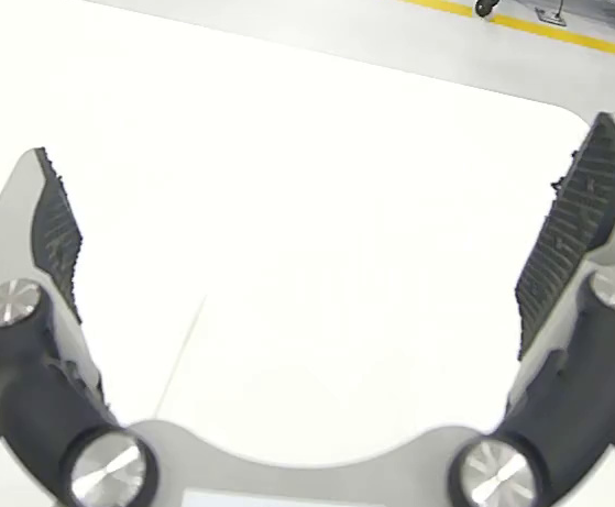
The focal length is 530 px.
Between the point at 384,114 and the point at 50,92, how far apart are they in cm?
28.0

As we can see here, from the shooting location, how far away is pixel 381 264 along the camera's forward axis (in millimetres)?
366

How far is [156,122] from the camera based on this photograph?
391mm

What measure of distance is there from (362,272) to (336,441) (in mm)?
105

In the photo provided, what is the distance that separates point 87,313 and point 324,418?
0.469 ft

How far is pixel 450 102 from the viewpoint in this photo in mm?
478

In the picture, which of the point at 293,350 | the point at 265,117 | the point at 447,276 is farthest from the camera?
the point at 265,117

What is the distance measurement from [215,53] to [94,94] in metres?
0.12

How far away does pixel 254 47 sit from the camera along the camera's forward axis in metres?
0.46

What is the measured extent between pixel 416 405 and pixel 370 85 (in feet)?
0.91

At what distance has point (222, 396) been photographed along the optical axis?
301 millimetres

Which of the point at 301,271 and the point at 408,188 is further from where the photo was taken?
the point at 408,188

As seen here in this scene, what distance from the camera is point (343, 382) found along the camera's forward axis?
31.9 centimetres

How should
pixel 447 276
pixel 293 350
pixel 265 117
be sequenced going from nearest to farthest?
pixel 293 350 < pixel 447 276 < pixel 265 117

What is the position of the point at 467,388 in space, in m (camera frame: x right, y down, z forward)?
(0.095, 0.076, 0.334)

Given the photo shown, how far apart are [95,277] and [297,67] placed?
0.861ft

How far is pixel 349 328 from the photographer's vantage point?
0.34 m

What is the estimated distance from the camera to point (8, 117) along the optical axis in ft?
1.19

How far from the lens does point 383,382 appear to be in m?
0.32

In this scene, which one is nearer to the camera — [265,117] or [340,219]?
[340,219]

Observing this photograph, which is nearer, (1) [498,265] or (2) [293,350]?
(2) [293,350]

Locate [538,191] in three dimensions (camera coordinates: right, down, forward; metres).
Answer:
(0.193, -0.051, 0.435)

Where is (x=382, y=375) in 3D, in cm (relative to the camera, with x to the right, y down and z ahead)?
(4.5, 6.7, 32.6)
